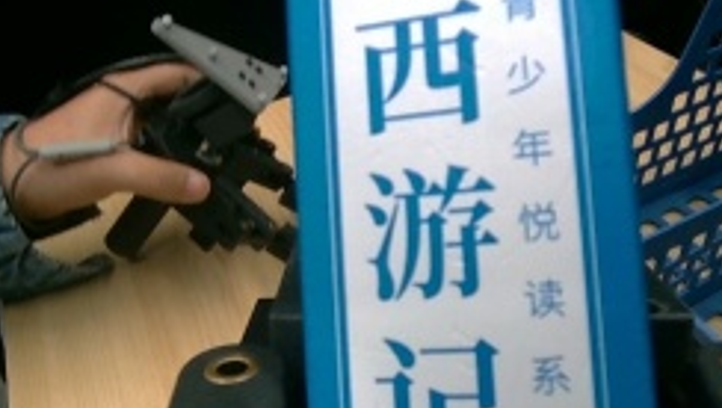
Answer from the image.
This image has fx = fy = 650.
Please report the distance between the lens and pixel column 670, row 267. 0.337 metres.
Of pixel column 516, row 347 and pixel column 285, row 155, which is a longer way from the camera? Pixel column 285, row 155.
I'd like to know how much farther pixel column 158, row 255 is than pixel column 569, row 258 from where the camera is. 0.394 metres.
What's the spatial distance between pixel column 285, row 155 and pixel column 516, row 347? 0.486 metres.
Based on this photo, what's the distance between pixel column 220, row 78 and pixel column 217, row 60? 0.011 metres.
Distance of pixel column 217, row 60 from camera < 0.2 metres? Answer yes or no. No.
